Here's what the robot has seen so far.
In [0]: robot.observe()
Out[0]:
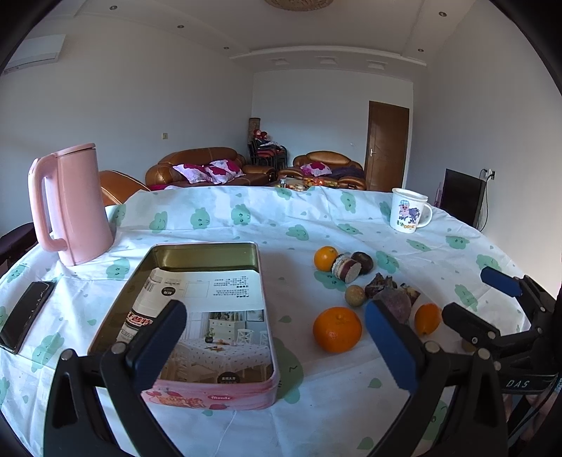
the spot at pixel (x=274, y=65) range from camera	345.1 cm
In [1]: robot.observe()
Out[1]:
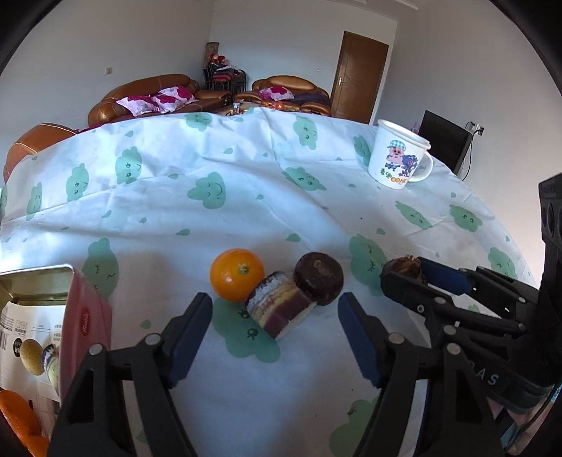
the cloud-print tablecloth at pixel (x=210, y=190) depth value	23.7 cm
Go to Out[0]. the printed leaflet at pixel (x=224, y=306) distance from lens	23.5 cm
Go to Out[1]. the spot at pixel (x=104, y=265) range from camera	14.1 cm
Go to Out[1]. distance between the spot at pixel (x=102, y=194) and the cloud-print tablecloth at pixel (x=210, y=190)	15.1 cm
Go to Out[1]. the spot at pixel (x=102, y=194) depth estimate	20.7 cm
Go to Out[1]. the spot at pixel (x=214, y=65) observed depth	283.7 cm
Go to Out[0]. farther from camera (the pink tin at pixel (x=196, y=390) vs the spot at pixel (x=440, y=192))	the spot at pixel (x=440, y=192)
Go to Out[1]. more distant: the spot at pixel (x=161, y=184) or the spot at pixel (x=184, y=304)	the spot at pixel (x=161, y=184)
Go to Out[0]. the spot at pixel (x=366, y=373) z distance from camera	15.7 cm
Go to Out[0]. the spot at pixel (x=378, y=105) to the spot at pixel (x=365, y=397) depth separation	324.9 cm
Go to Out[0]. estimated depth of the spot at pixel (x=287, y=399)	13.9 cm
